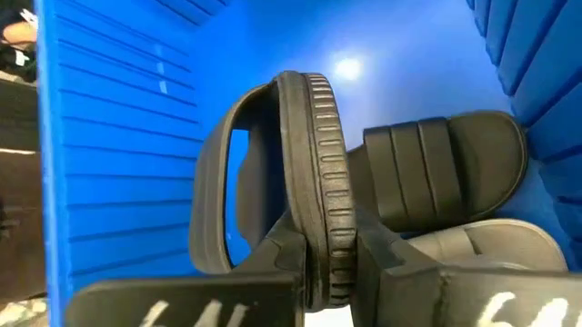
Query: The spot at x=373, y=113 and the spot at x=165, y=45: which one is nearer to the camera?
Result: spot at x=373, y=113
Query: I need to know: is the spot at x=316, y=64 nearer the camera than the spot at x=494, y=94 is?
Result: Nope
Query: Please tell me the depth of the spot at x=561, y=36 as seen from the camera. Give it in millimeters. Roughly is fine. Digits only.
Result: 143
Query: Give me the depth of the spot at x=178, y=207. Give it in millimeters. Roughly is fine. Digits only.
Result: 378
